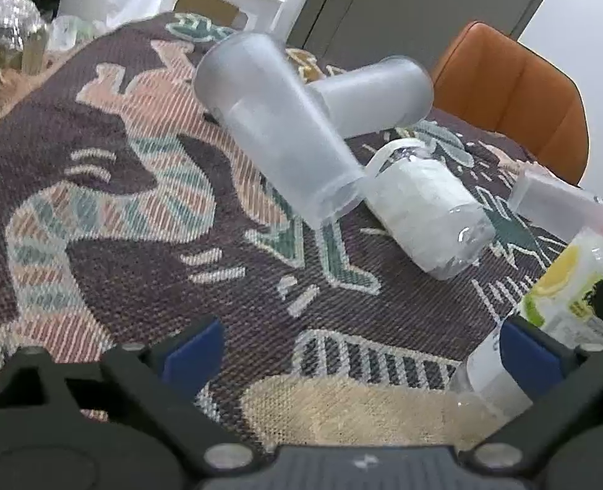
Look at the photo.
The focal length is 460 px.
- If I'm looking through this camera, how far away is the spot at column 341, row 44, in millimetres?
- about 1725mm
- How far away from the viewer does the cloth located at column 79, row 245 sit, in millimetres?
- about 231mm
- Roughly how far is the spot at column 70, row 133 from the spot at column 546, row 165 in the actual scene, in millimetres?
- about 1002mm
- distance from the spot at column 337, row 11 to the spot at column 341, row 44, in millimetres?
- about 141mm
- how far between the spot at column 477, row 331 and the cloth located at column 79, row 245
Answer in millimetres.
- about 271mm
- Need the camera-distance difference: the spot at column 546, row 165 minus the spot at column 544, row 206. Answer in millimetres.
- about 474mm
